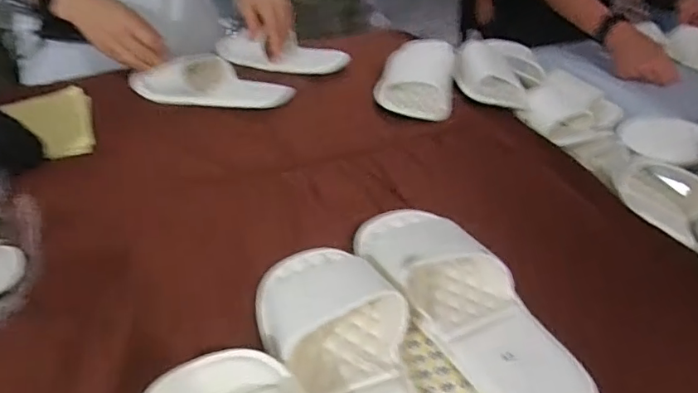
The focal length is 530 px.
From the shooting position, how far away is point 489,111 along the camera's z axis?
74.2 cm

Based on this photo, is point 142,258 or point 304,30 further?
point 304,30

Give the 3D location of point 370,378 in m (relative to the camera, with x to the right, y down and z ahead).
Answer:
(0.015, 0.131, 0.376)

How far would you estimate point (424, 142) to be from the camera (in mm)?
666

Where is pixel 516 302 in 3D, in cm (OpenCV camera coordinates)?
(14.0, 8.8, 43.3)

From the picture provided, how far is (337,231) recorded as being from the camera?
0.540m

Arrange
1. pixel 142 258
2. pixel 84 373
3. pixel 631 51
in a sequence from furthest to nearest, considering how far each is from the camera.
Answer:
pixel 631 51
pixel 142 258
pixel 84 373

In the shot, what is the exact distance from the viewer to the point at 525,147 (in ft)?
2.105

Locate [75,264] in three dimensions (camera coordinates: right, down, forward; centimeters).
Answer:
(-25.4, 6.4, 49.9)

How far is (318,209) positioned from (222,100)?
0.936 ft

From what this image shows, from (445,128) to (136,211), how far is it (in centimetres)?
39.0

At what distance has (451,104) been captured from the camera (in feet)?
2.449

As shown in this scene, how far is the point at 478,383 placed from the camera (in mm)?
374

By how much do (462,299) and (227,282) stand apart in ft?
0.692

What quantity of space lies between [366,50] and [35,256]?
582 millimetres

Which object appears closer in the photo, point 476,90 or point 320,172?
point 320,172

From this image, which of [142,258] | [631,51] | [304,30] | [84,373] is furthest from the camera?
[304,30]

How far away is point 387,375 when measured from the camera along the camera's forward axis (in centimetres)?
38.0

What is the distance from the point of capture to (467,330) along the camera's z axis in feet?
1.345

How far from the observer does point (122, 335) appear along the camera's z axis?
0.440 metres

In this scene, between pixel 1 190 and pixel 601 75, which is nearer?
pixel 1 190

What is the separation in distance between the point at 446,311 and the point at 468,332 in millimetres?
25

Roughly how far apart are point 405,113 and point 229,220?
12.08 inches
